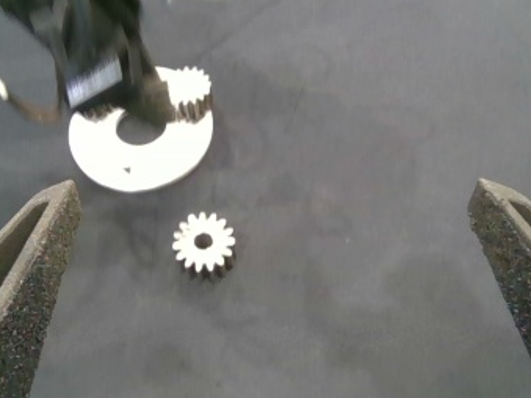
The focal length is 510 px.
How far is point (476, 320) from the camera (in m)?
0.404
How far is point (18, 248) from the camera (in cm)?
10.0
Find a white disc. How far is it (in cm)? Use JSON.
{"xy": [129, 166], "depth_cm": 46.9}
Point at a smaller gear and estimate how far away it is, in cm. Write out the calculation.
Position in the image: (205, 235)
Edge pixels: (203, 212), (203, 274)
Size in the image = 274 - 212 = 62 px
Physical size ≈ 5.3 cm
Depth = focal length * physical size / size in the image = 510 * 5.3 / 62 = 43.6 cm
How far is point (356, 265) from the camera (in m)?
0.427
